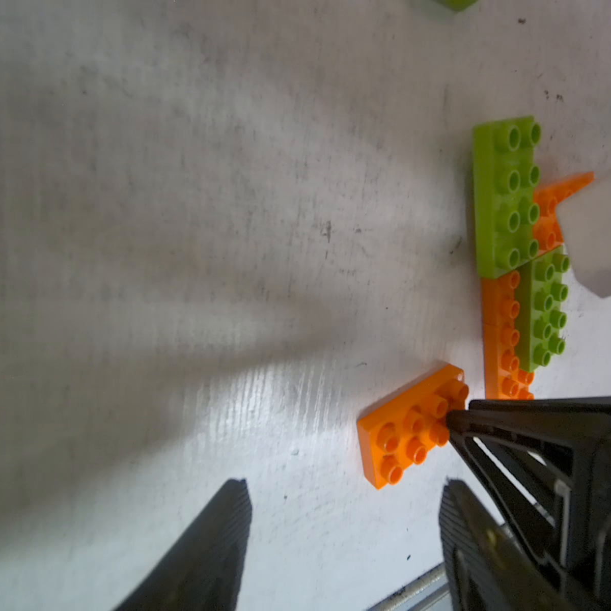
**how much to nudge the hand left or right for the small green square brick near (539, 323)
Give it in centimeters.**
It comes to 10.8 cm to the right.

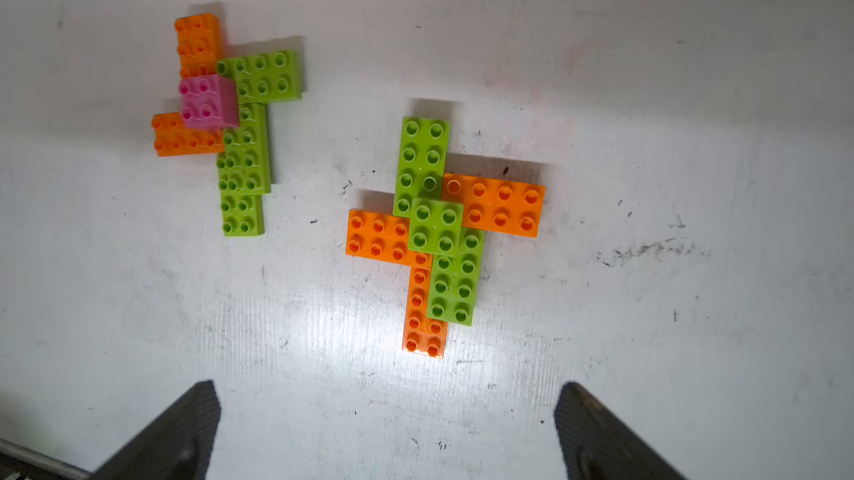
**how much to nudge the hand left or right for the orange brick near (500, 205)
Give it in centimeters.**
It comes to 7.5 cm to the right.

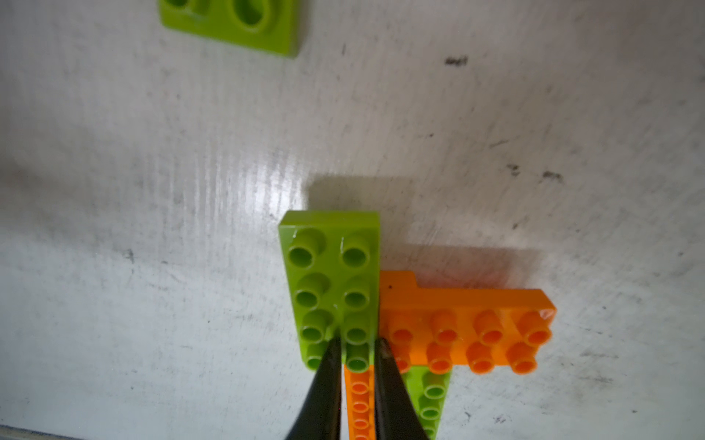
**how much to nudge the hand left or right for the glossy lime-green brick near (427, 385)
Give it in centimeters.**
It comes to 3.0 cm to the right.

